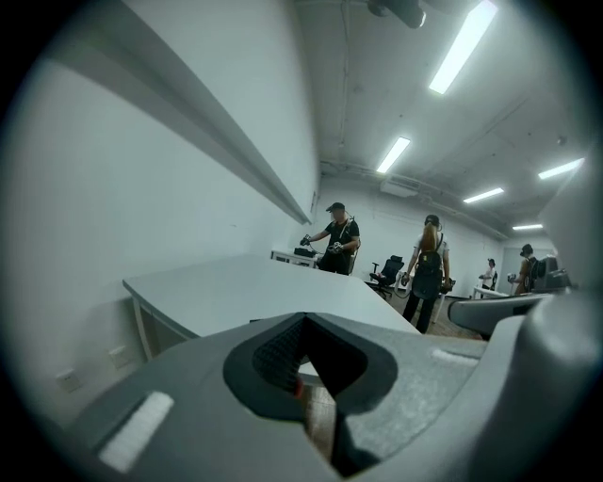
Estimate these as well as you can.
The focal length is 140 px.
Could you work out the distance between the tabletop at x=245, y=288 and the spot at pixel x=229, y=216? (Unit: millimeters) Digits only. 563
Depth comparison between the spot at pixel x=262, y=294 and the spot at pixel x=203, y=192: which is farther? spot at pixel x=203, y=192
